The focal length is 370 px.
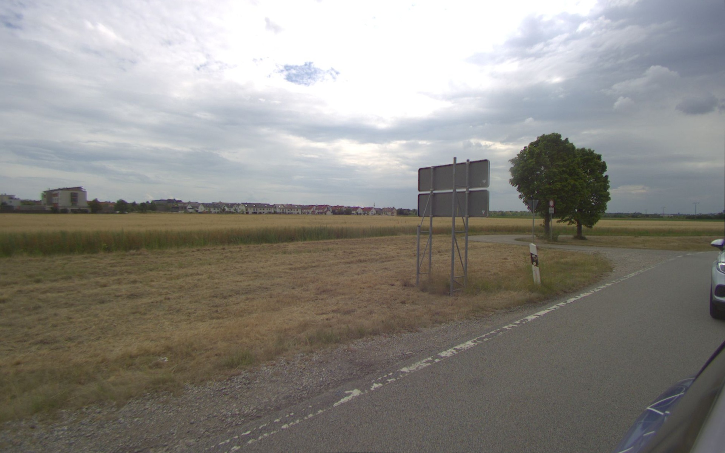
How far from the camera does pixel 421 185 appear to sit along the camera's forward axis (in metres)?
9.81

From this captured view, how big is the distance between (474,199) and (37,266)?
12395 mm

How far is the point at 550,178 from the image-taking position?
1132 inches

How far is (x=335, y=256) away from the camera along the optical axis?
14.7 metres

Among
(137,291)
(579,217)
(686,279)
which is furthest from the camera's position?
(579,217)

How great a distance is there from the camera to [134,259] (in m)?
13.2

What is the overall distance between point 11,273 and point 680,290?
52.2 ft

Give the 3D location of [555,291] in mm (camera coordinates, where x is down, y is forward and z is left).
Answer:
(1365, 7723, -4069)

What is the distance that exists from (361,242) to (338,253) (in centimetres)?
683

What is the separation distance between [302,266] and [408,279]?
13.9 feet

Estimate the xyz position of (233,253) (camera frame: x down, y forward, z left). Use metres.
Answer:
(1.24, 15.56, 5.15)

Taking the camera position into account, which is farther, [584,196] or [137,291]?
[584,196]

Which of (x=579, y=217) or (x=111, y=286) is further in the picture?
(x=579, y=217)

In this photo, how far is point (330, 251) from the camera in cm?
1617

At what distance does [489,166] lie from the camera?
8244 millimetres

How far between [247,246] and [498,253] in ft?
39.2

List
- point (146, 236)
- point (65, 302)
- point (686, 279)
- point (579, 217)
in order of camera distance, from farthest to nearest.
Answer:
point (579, 217)
point (146, 236)
point (686, 279)
point (65, 302)

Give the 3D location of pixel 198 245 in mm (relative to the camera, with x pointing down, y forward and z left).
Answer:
(1098, 17905, 7595)

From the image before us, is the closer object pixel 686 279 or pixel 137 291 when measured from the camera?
pixel 137 291

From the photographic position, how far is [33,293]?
7.67m

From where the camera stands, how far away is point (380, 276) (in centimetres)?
1046

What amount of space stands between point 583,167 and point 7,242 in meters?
38.5

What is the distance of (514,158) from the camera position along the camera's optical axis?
101 ft
